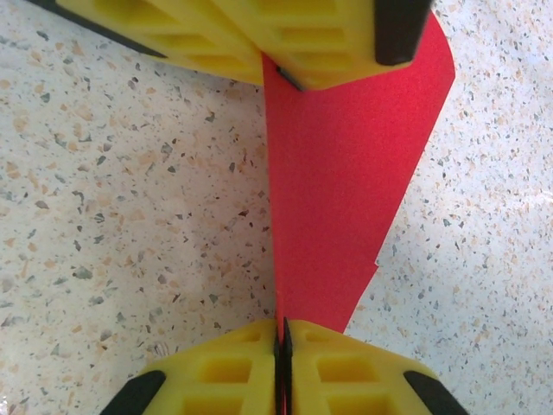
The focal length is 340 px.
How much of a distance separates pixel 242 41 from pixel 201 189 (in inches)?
2.31

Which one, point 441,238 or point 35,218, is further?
point 441,238

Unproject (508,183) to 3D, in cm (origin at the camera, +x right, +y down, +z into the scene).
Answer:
(11.7, -1.4, 17.0)

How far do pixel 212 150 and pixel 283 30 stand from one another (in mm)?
64

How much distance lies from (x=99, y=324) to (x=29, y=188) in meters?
0.040

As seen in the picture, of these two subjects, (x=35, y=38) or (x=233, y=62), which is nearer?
(x=233, y=62)

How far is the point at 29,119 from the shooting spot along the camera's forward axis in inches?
3.46

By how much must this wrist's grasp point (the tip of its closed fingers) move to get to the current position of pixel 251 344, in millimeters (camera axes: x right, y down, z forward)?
(-7, -6, -20)

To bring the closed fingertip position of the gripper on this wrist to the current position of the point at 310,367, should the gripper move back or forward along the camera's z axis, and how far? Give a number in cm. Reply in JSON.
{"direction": "back", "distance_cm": 2.9}

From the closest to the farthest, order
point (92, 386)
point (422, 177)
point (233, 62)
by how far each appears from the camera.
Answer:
point (233, 62) < point (92, 386) < point (422, 177)

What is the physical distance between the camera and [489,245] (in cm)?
16.1

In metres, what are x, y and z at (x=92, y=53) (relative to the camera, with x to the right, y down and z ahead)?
(-0.053, -0.045, 0.095)

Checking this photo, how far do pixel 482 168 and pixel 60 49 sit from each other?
0.576ft

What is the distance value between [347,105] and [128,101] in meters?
0.075

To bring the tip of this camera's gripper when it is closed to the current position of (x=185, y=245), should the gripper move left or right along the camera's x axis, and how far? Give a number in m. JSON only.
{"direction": "left", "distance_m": 0.029}

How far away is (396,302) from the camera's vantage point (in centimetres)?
13.4

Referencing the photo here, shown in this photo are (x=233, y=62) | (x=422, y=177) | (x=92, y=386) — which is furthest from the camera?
(x=422, y=177)

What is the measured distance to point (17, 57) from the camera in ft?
0.288

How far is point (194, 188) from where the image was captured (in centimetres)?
10.5

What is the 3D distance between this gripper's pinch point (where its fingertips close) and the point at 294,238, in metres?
0.030

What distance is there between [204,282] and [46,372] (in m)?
0.045

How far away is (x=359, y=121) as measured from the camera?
12.8 cm

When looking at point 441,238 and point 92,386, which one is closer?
point 92,386

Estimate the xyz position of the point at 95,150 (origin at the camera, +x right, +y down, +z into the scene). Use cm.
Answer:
(-5.1, -1.7, 9.4)

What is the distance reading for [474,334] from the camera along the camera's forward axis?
152 mm

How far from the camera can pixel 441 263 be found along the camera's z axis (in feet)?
0.480

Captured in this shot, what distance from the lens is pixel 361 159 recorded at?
0.128 metres
